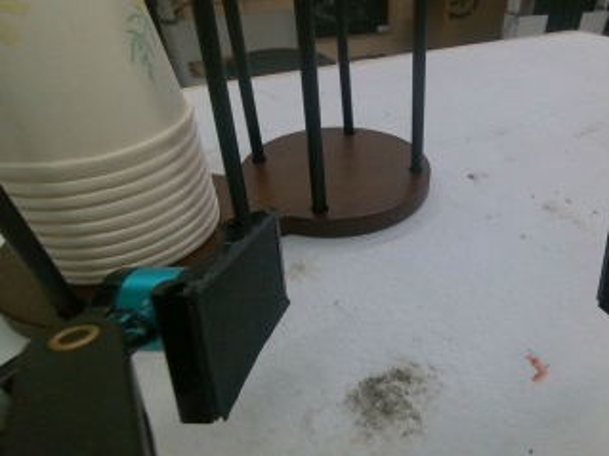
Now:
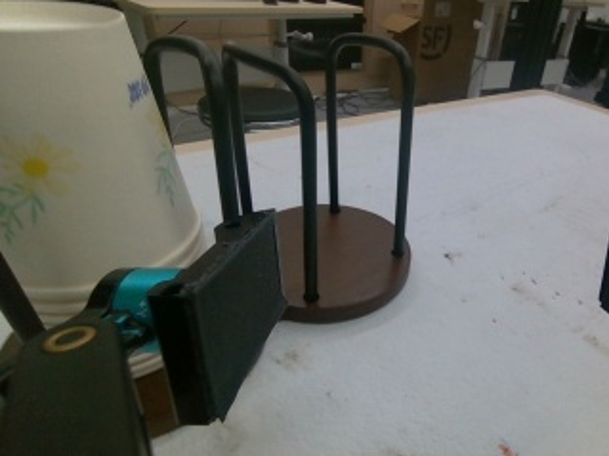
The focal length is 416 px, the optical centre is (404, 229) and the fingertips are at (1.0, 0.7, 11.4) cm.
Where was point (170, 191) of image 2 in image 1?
[148, 63]
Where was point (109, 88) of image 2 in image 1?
out of view
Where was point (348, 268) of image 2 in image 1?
[361, 183]
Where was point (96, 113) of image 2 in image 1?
out of view
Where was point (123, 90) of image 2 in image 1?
out of view
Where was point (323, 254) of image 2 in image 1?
[334, 171]
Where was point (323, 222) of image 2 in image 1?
[334, 144]
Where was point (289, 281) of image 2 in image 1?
[294, 196]
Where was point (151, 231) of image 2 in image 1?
[126, 102]
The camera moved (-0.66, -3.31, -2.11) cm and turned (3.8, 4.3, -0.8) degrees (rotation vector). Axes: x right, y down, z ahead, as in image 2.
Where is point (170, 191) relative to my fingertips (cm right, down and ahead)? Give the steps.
In image 1: (148, 63)
Lens distortion: small
Corrected for the turn = (148, 63) rotated by (-3.8, -4.3, 0.8) degrees = (112, 83)
Disparity in y = 83 - 191 = -108 px
Pixels from centre = 83 - 229 = -146 px
Depth = (focal length · move down - pixels from centre · move ahead) / disparity = (416 · (-3.31) - (-146) · (-2.11)) / (-108) = (-1376.96 - 308.06) / (-108) = -1685.02 / (-108) = 15.6 cm
Right of the camera = (x - centre x) · depth / focal length = (170 - 404) · 15.6 / 416 = -8.8 cm
Down from the camera = (y - centre y) · depth / focal length = (191 - 229) · 15.6 / 416 = -1.4 cm
From the fingertips = (right, down, depth) - fingertips = (-8.8, -1.4, 15.6) - (1.0, 0.7, 11.4) = (-9.8, -2.1, 4.2) cm
If I closed now, would that point be between the fingertips? no
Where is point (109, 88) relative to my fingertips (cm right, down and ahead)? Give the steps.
In image 1: out of view, so can't triangulate
Depth ≈ 12.5 cm
Right of the camera = (x - centre x) · depth / focal length = (109 - 404) · 12.5 / 416 = -8.9 cm
Down from the camera = (y - centre y) · depth / focal length = (88 - 229) · 12.5 / 416 = -4.2 cm
From the fingertips = (right, down, depth) - fingertips = (-8.9, -4.2, 12.5) - (1.0, 0.7, 11.4) = (-9.9, -4.9, 1.1) cm
If I closed now, would that point be between the fingertips? no
